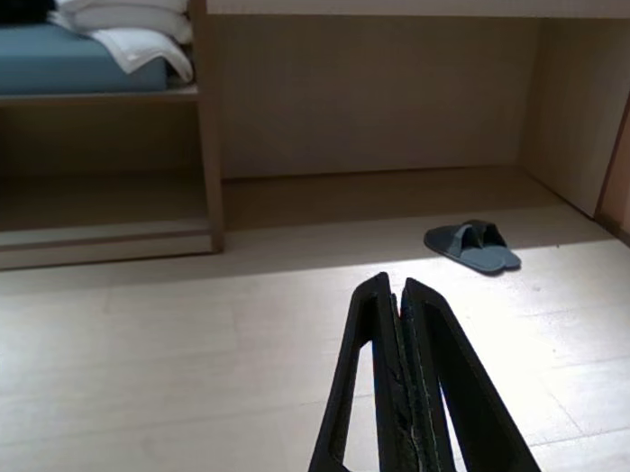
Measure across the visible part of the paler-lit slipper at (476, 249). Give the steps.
True size ≈ 22.9 cm
Opposite edges: (432, 229), (503, 262)
Apparent size = √((503 - 432)² + (262 - 229)²) = 78 px
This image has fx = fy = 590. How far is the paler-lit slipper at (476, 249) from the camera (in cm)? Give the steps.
Depth = focal length · true size / apparent size = 590 · 22.9 / 78 = 173.2 cm
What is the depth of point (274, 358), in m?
1.237
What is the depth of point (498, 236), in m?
1.686
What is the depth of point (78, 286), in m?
1.433
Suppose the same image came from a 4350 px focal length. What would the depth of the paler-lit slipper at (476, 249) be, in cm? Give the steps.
Depth = focal length · true size / apparent size = 4350 · 22.9 / 78 = 1277.1 cm
